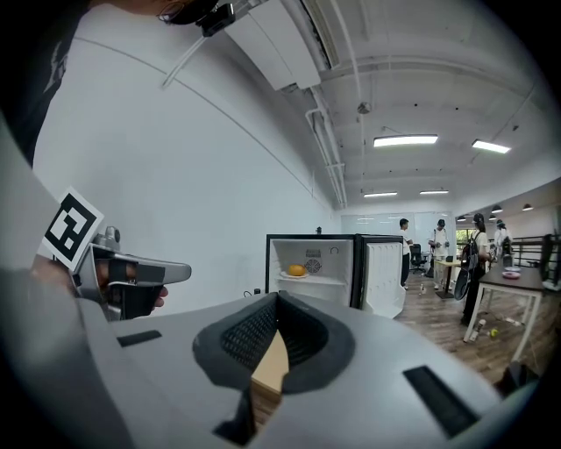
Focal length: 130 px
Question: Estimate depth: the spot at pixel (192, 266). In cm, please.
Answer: Estimated at 58.7 cm.

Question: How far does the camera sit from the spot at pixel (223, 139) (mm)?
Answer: Its depth is about 764 mm.

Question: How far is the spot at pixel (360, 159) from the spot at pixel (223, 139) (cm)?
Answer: I get 359.5 cm.

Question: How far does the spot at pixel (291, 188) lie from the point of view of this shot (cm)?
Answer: It's about 166.2 cm away.

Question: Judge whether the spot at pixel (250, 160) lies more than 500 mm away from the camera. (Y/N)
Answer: Y

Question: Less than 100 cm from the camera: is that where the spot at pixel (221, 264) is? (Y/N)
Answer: Y

